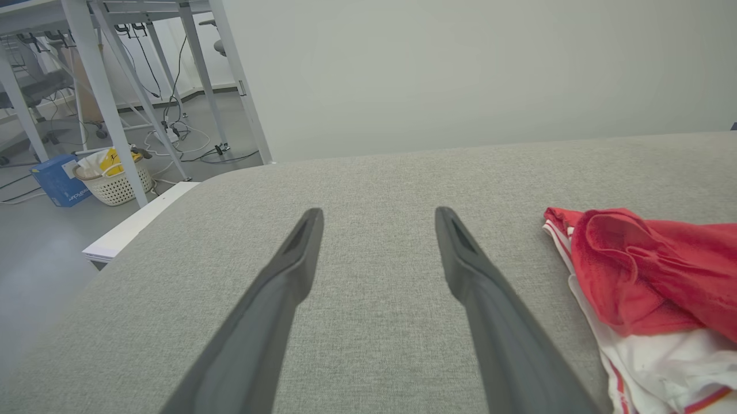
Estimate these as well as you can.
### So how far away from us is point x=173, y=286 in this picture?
The camera is 26.7 cm from point x=173, y=286.

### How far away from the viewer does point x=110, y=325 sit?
24.0 cm or so.

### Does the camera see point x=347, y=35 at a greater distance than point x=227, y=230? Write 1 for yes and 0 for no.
1

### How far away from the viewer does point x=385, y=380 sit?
It's 18.0 cm away.

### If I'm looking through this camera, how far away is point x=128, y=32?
It's roughly 194.2 cm from the lens.

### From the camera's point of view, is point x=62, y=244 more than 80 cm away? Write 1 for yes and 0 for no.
1

